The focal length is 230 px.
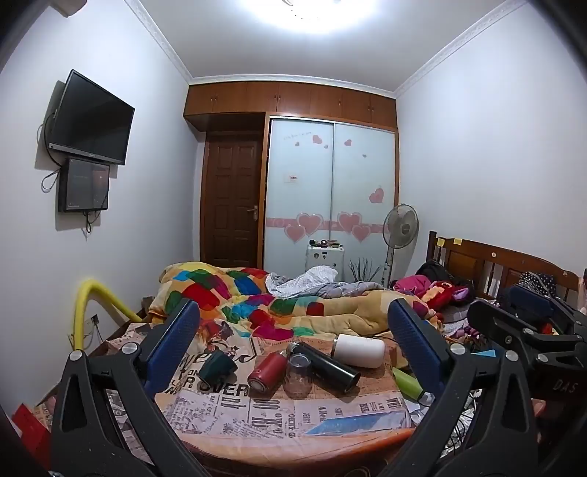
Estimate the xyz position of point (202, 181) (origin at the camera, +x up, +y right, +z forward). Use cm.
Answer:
(77.0, -129.0, 293.7)

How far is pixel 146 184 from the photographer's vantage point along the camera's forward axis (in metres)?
1.681

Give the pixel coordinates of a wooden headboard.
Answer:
[495,263]

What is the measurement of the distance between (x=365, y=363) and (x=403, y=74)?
8.687ft

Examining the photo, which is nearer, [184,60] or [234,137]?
[184,60]

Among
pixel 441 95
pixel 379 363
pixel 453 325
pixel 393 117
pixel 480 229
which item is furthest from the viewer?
pixel 393 117

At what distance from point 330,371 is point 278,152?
2.294 metres

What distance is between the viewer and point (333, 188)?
242.8 centimetres

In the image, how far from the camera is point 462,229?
134.0 centimetres

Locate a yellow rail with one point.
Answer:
(80,312)

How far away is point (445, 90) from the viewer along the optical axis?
4.277 feet

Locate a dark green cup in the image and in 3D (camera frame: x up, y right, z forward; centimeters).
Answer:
[217,366], at (-30.8, -18.3, 44.9)

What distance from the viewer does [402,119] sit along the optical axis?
2.204m

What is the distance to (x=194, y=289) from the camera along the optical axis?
95.5 centimetres

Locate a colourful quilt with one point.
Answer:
(279, 305)

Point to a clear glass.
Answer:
(298, 377)

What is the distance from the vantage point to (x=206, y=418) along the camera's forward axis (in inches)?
13.14

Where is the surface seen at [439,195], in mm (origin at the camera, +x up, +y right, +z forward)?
(354, 1263, 1650)

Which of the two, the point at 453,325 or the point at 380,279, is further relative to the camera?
the point at 380,279

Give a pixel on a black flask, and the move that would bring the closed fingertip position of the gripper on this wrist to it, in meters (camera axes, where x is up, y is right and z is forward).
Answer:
(323, 364), offset (-0.276, 0.070, 0.349)

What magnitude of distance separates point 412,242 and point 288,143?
171.4cm

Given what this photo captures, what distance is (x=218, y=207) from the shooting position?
3.001 metres

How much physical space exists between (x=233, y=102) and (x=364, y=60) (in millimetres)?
1517
